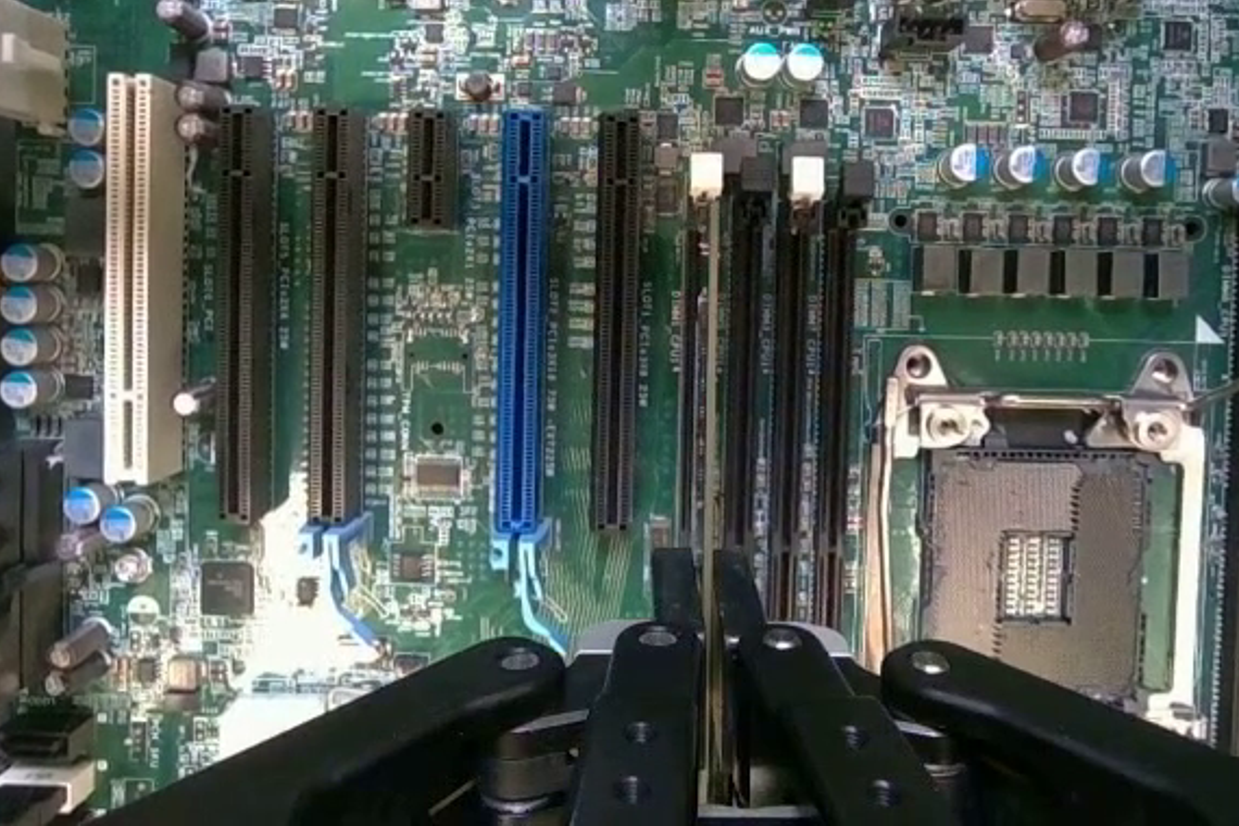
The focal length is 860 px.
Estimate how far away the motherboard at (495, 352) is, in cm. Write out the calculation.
True span ≈ 26.4 cm
Opposite edges: (53, 365), (1231, 331)
Span in the image = √((1231 - 53)² + (365 - 331)²) = 1178 px
Distance from the camera = focal length × true span / span in the image = 860 × 26.4 / 1178 = 19.3 cm
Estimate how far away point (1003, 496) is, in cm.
19.0
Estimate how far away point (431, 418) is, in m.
0.192
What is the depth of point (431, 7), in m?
0.188
